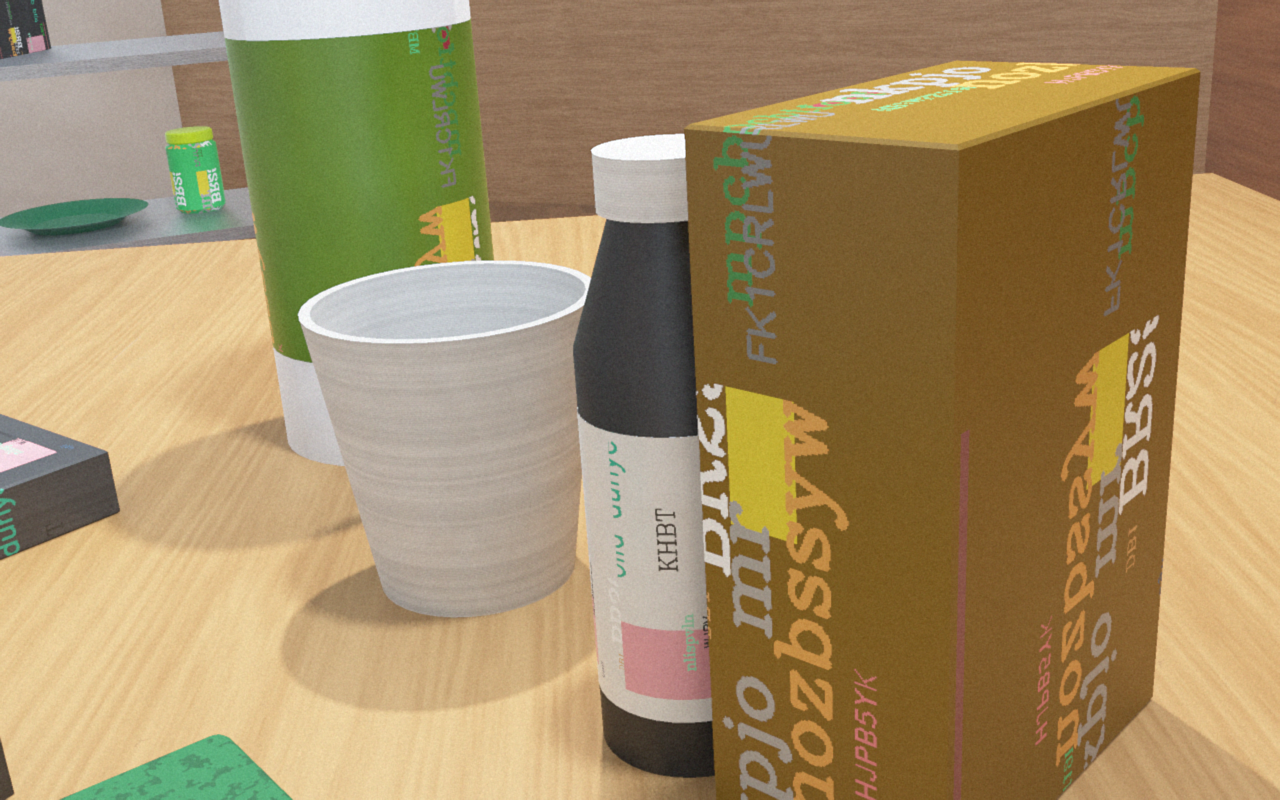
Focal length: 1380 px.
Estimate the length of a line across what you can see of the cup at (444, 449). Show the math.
Actual size ≈ 11.2 cm
Edge pixels: (444, 263), (444, 616)
Apparent size = 616 - 263 = 353 px
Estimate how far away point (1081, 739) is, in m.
0.31
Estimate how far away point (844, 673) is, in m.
0.27
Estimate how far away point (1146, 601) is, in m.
0.32
